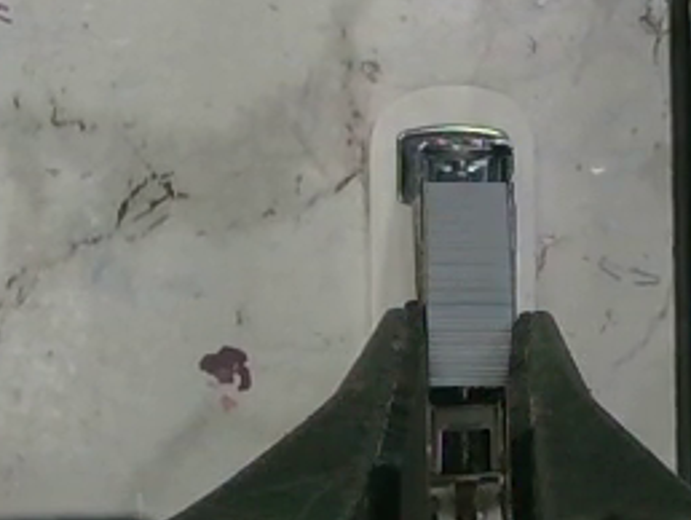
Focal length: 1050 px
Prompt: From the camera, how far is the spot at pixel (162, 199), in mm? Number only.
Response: 197

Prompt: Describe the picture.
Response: Two dark gripper fingers are on either side of a metal holder with a strip of silvery staples, above a pale, marbled surface with dark veins.

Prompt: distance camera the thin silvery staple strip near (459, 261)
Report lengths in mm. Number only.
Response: 156

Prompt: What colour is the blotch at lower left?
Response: Dark reddish purple

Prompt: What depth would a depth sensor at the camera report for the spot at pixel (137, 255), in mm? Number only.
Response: 199

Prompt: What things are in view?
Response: A strip of silvery staples in a metal holder, two dark gripper fingers, and a pale marbled surface with a blotch on it.

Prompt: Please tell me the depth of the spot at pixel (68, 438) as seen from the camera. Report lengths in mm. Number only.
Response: 202

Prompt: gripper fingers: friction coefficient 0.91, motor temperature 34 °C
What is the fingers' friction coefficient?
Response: The gripper fingers' friction coefficient is 0.91.

